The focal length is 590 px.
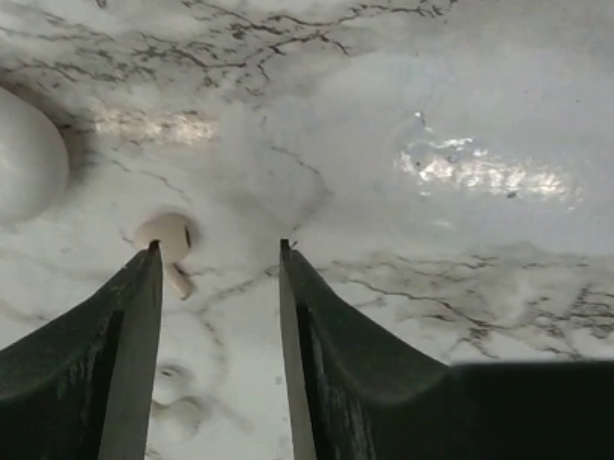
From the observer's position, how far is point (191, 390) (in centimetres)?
22.2

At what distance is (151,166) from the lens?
18.2cm

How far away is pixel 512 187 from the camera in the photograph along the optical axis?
7.10 inches

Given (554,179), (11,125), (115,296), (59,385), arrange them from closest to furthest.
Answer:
(59,385) → (115,296) → (11,125) → (554,179)

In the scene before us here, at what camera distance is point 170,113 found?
17.4cm

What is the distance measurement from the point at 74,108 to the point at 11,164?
0.027 meters

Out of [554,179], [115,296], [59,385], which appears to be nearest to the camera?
[59,385]

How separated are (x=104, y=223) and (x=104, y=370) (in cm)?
11.3

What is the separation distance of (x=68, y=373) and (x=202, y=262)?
0.406 ft

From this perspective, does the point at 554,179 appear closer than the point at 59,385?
No

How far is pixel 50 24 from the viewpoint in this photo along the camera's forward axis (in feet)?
0.535

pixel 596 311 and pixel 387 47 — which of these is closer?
pixel 387 47

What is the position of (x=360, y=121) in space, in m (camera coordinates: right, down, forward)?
(0.015, -0.032, 0.173)

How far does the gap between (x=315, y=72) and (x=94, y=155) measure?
7.5 centimetres

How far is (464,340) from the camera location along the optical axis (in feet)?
0.673

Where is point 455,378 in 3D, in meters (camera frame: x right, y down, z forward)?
(0.009, 0.009, 0.039)

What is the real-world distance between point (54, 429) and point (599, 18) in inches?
6.30

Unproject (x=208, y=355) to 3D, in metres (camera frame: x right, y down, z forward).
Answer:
(-0.036, 0.045, 0.214)

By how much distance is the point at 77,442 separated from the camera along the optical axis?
0.246ft

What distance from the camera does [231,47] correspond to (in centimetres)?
16.5

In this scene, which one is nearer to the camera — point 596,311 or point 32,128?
point 32,128

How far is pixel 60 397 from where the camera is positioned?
2.69 inches
